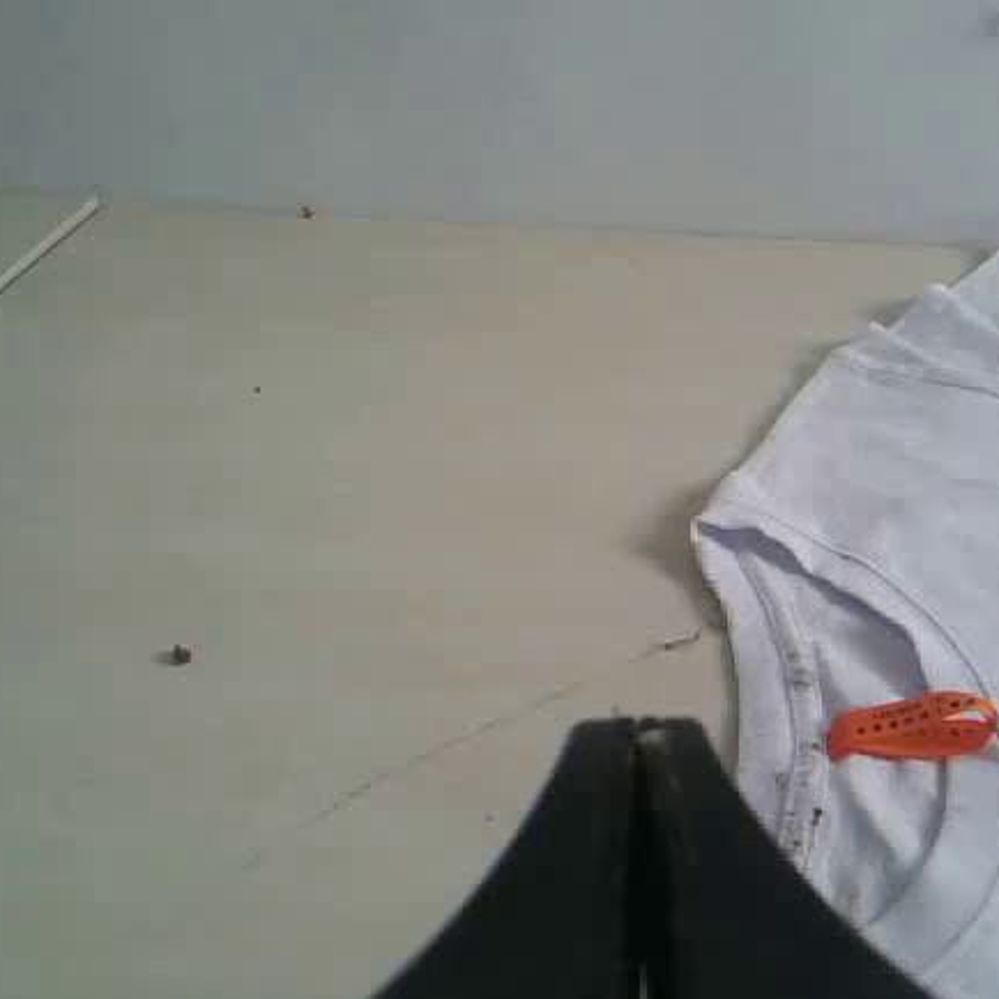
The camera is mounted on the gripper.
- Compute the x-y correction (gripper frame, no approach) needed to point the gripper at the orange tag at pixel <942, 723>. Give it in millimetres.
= right: 93, down: 109
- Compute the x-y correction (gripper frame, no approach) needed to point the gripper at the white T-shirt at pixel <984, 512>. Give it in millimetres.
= right: 140, down: 89
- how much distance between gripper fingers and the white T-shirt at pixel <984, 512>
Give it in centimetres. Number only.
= 35.8
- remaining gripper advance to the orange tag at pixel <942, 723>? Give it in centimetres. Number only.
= 19.3
